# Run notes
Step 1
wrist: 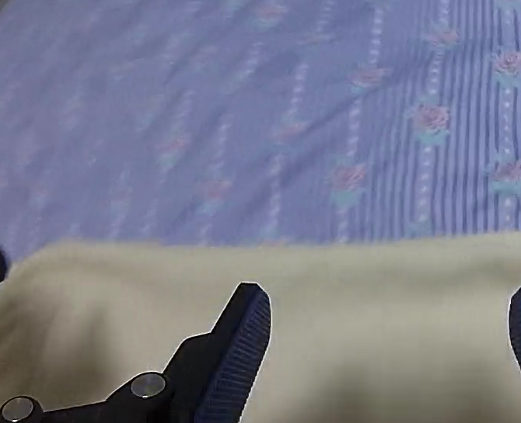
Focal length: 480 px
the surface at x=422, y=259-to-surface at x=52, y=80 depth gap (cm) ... 25.3
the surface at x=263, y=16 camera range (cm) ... 41.0
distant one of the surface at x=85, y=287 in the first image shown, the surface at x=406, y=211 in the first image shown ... surface at x=85, y=287 in the first image shown
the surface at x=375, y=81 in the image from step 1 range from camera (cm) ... 32.9
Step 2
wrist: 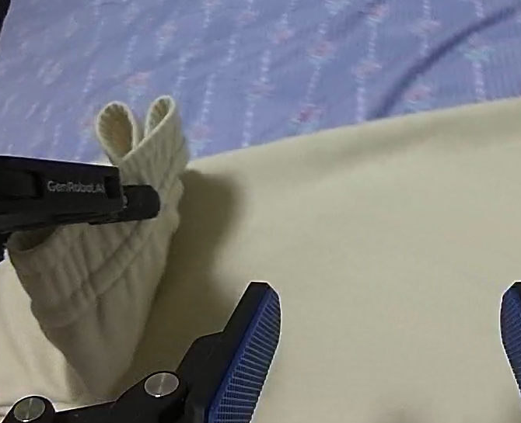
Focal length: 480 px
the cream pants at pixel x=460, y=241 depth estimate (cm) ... 26.6
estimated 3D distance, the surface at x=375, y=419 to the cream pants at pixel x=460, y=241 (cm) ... 11.6
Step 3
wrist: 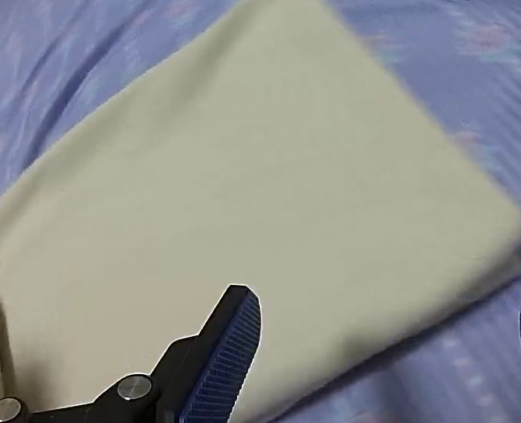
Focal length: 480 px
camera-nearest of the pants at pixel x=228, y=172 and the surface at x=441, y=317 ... surface at x=441, y=317
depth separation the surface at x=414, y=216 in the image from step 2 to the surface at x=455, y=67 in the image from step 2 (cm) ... 5.6
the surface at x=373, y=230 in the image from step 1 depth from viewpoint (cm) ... 28.4
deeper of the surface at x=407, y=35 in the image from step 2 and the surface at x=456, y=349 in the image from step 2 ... surface at x=407, y=35 in the image from step 2
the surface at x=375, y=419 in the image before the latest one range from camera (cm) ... 24.0
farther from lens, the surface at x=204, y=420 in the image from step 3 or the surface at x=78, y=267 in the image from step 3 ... surface at x=78, y=267 in the image from step 3
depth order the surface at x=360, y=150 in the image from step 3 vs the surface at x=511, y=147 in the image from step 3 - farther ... surface at x=360, y=150 in the image from step 3
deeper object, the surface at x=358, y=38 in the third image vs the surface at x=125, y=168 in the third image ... surface at x=125, y=168 in the third image
